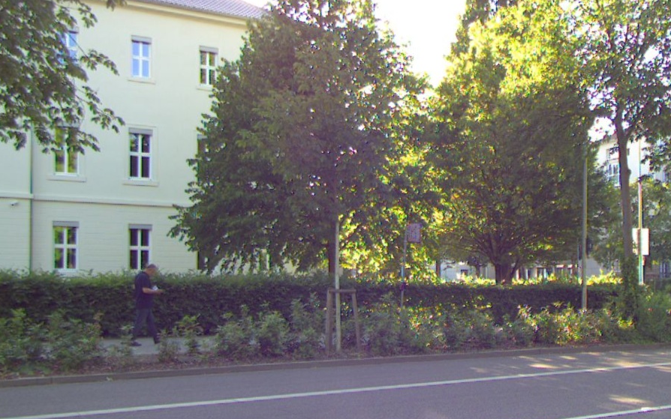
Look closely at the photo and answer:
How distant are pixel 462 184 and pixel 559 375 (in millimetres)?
15444

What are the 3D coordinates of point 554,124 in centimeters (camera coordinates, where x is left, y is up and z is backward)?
(-651, 242, -2178)

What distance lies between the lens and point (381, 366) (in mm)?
12250

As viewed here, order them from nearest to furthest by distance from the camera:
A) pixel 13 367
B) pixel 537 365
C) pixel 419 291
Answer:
pixel 13 367
pixel 537 365
pixel 419 291

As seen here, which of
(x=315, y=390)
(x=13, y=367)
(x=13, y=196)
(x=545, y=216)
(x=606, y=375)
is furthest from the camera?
(x=13, y=196)

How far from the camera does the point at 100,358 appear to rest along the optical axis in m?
12.5

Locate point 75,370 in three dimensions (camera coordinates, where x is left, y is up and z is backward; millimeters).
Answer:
(3986, -2402, -11502)

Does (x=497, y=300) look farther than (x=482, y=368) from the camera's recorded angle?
Yes

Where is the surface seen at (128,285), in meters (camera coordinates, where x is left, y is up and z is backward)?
(4.42, -1.57, -16.12)

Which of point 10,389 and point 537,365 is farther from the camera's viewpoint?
point 537,365

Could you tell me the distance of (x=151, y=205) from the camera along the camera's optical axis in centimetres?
3352

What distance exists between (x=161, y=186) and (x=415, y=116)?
1470 cm

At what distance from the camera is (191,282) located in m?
18.9

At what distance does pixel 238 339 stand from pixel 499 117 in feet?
35.5

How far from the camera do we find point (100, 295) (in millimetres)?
17840

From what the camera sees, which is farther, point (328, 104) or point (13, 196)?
point (13, 196)

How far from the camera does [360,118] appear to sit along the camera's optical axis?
1415 centimetres

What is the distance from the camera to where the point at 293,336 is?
1446 cm

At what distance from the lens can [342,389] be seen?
9.50 metres

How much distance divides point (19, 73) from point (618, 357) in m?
11.7

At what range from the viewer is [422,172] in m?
23.7

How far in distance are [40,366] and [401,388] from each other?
5867 millimetres

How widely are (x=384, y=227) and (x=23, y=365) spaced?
13.8 metres
